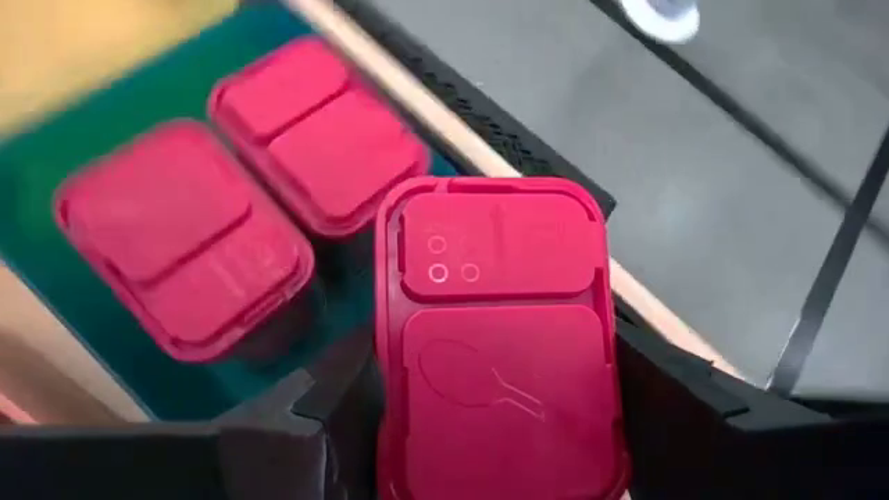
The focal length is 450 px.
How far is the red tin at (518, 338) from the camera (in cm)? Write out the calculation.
Real size ≈ 4.6 cm
Endpoints: (375, 338), (614, 338)
Apparent size = 614 - 375 = 239 px
Distance from the camera = focal length · real size / apparent size = 450 · 4.6 / 239 = 8.7 cm
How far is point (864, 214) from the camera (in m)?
1.485
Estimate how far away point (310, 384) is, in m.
0.069
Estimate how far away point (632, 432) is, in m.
0.084
